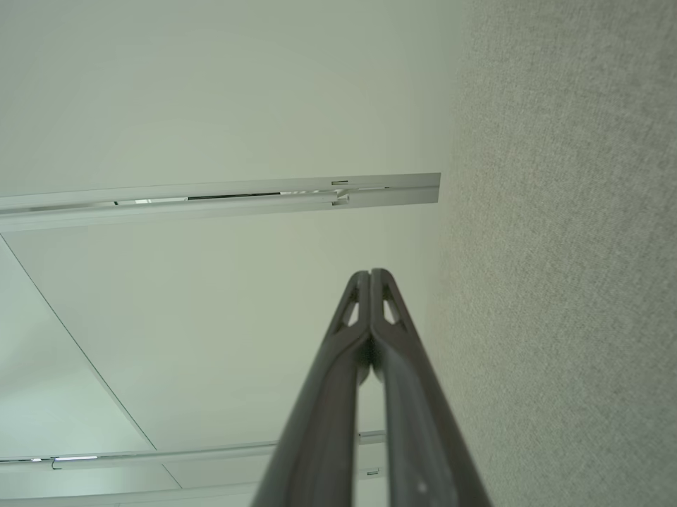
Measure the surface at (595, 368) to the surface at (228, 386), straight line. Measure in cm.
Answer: Around 109.4 cm.
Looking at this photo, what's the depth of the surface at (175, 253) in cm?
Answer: About 80.5 cm.
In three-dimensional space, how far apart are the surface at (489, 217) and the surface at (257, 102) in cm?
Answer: 52.5 cm
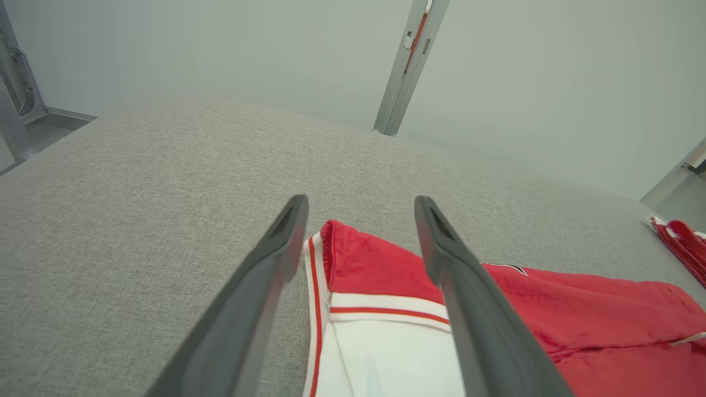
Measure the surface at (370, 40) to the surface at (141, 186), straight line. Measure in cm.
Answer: Around 58.5 cm.
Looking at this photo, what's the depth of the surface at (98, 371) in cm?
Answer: About 13.9 cm.
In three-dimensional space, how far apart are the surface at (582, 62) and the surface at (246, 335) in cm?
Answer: 91.8 cm
